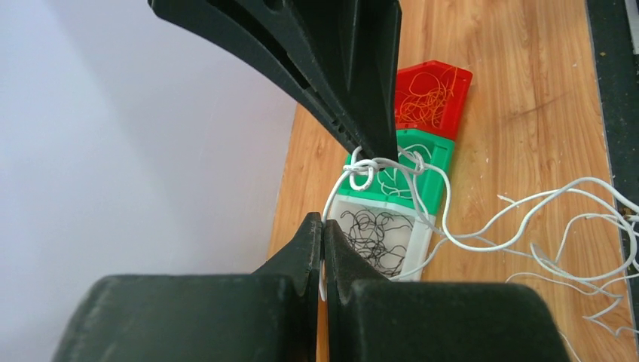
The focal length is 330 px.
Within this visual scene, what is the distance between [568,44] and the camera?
44.9 cm

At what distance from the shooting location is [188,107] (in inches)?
30.40

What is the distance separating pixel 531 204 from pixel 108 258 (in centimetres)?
72.6

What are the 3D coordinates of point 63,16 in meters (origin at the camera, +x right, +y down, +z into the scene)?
(-0.514, -0.328, 0.632)

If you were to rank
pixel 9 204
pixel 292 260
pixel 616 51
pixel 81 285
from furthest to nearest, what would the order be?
pixel 81 285, pixel 9 204, pixel 616 51, pixel 292 260

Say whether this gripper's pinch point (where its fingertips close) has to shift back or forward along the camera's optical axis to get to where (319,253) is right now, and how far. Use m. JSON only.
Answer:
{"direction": "back", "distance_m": 0.045}

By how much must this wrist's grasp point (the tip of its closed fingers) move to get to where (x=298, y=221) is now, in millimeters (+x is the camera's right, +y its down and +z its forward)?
(-64, 72, 644)

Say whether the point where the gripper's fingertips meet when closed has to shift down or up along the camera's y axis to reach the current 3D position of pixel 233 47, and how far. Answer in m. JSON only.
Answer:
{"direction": "up", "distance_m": 0.079}

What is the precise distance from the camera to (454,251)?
477 millimetres

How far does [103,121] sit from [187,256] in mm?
329

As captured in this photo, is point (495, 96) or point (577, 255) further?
point (495, 96)

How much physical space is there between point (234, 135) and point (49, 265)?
459mm

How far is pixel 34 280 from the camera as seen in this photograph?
55.0 cm

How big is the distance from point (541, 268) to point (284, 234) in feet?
1.848

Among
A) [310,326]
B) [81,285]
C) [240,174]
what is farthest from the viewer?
[240,174]

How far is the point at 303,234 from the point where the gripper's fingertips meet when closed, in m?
0.031

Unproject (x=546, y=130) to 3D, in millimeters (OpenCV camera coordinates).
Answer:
(299, -72, 435)

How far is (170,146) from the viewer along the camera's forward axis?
731 millimetres

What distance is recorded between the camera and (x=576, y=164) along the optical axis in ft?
1.302

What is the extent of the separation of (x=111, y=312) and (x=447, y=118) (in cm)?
53.5

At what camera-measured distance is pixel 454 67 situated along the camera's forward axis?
519 millimetres

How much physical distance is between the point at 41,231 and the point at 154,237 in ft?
0.604

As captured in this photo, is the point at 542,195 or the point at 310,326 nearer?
the point at 310,326

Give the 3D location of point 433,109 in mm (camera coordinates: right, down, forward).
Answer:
(184, -127, 552)

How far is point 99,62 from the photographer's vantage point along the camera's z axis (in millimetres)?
660

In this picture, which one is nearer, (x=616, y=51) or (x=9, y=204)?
(x=616, y=51)

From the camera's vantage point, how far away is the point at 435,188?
493 millimetres
